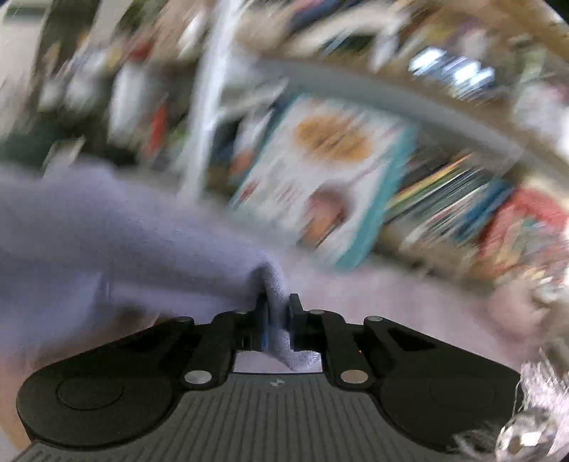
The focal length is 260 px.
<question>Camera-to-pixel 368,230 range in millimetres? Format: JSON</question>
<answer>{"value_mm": 382}</answer>
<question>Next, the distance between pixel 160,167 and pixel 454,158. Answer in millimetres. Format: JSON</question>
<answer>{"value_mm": 700}</answer>
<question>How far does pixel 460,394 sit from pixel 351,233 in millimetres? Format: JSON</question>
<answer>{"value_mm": 357}</answer>
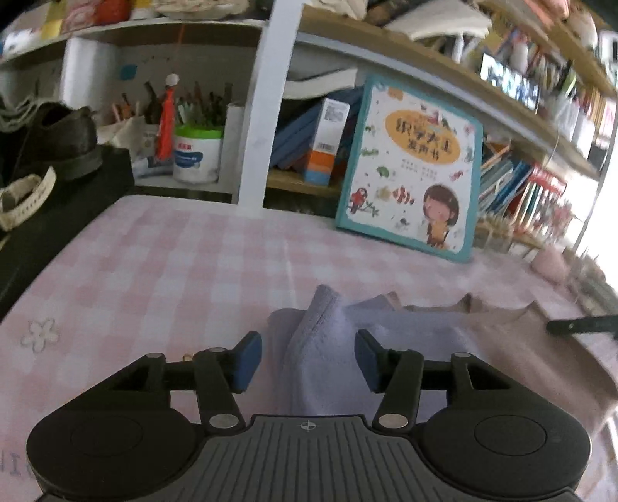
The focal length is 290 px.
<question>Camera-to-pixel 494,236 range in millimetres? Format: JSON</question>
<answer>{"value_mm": 549}</answer>
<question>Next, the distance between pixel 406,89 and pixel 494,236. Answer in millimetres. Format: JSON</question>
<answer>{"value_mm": 370}</answer>
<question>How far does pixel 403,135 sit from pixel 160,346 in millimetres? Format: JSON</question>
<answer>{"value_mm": 448}</answer>
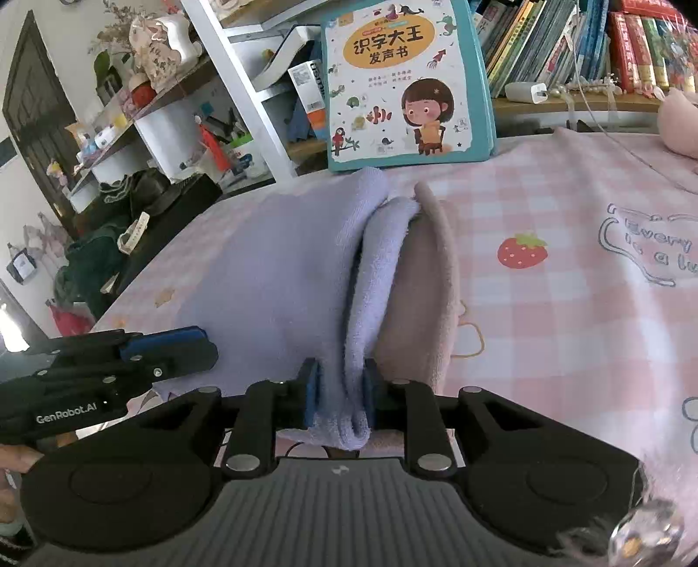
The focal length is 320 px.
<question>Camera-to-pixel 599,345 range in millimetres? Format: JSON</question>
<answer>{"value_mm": 126}</answer>
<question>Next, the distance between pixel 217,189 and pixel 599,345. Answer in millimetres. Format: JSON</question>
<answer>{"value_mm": 760}</answer>
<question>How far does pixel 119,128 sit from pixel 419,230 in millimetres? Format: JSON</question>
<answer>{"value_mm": 976}</answer>
